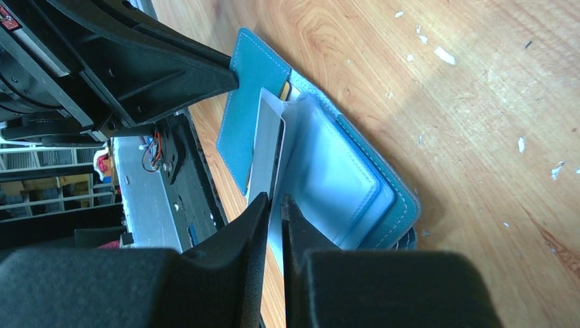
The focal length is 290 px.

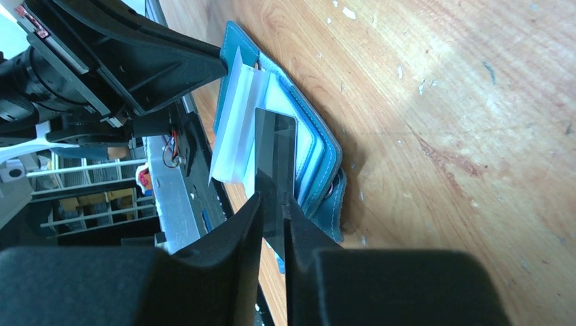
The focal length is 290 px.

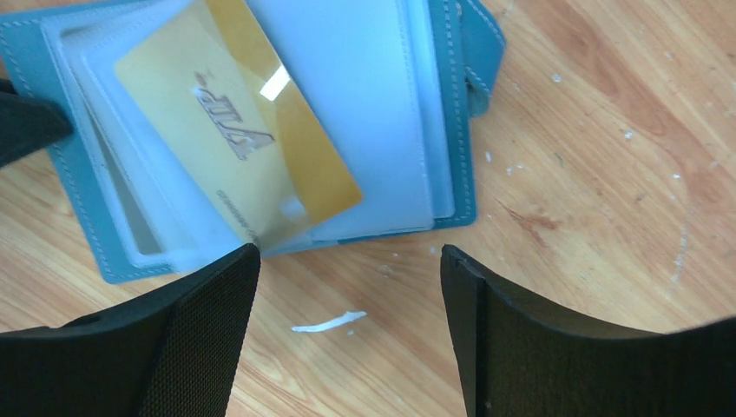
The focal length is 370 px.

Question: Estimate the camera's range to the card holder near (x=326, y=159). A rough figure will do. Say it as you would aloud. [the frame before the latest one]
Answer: one hundred thirty-two millimetres

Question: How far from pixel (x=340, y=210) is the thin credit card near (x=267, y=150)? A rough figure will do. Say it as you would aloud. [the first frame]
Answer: fifty-three millimetres

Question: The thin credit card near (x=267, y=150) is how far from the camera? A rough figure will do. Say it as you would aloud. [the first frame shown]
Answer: one hundred fifty-nine millimetres

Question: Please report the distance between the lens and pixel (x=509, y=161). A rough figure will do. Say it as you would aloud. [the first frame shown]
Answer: ninety millimetres

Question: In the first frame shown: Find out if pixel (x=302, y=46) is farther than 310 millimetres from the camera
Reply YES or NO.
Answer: NO

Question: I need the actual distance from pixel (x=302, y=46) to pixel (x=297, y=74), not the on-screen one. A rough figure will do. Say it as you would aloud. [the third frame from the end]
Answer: seventeen millimetres

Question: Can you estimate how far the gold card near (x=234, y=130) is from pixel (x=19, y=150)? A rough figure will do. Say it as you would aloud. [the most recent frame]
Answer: seventy-two millimetres

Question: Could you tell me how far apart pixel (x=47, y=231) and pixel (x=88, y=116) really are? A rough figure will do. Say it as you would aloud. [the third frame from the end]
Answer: four thousand seven hundred thirty-eight millimetres

